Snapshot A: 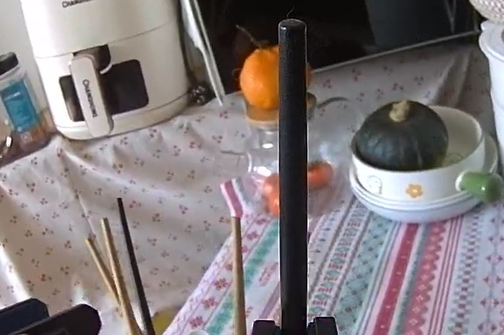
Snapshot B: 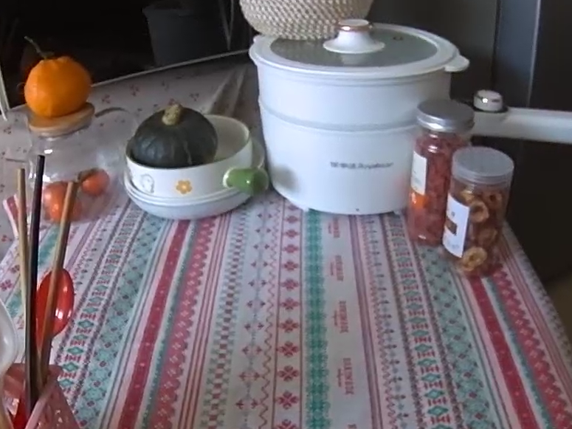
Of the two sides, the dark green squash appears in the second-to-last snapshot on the right.
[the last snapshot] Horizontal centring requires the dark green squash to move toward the right.
